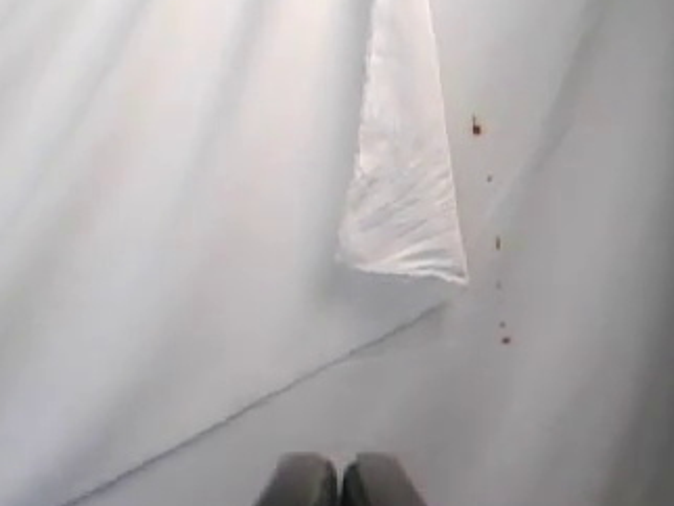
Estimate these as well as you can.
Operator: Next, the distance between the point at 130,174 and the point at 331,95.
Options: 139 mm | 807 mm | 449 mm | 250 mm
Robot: 250 mm
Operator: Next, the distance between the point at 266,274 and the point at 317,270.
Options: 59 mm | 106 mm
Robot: 59 mm
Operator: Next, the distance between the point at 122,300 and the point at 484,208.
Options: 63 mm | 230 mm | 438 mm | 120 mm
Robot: 438 mm
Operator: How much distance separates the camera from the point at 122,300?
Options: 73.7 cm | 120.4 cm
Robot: 120.4 cm
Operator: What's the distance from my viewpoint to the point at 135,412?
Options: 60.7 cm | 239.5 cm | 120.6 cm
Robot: 120.6 cm
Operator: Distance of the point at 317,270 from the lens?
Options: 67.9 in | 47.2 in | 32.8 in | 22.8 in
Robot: 47.2 in
